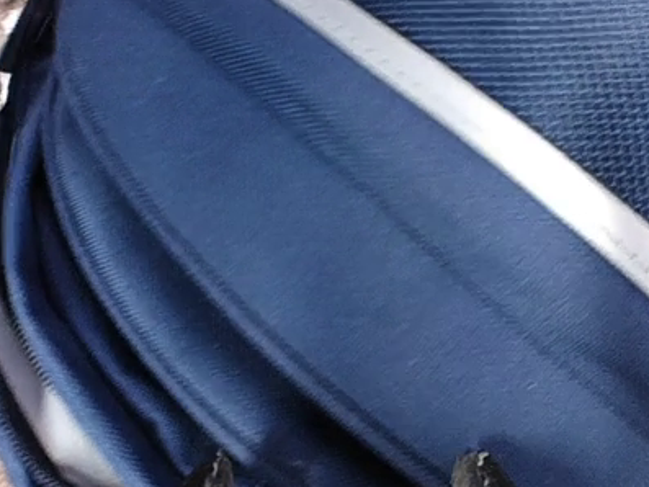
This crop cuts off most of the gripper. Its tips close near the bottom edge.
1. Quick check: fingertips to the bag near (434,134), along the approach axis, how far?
27 millimetres
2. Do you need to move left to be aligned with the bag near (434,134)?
no
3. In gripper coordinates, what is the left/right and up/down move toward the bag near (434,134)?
15 millimetres right; 57 millimetres up
